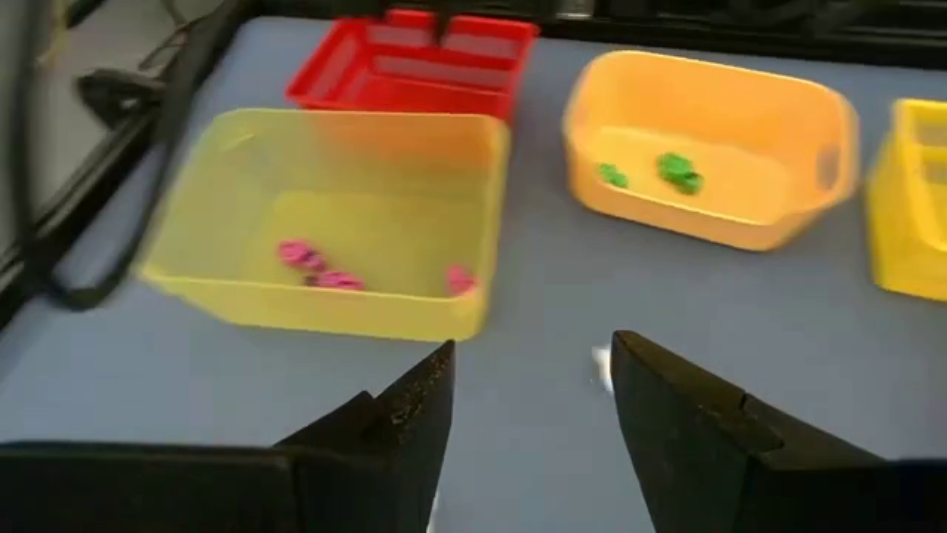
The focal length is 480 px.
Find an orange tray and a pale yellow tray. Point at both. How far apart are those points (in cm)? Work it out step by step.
Orange tray: at (710, 141), depth: about 33.8 cm
Pale yellow tray: at (333, 222), depth: about 33.1 cm
Offset in the image plane: about 27.2 cm
Depth offset = 33.8 - 33.1 = 0.7 cm
Straight-line distance = sqrt(offset in the image plane^2 + depth offset^2) = sqrt(27.2^2 + 0.7^2) = 27.2 cm
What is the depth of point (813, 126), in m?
0.294
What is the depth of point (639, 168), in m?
0.337
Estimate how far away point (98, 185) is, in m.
0.350
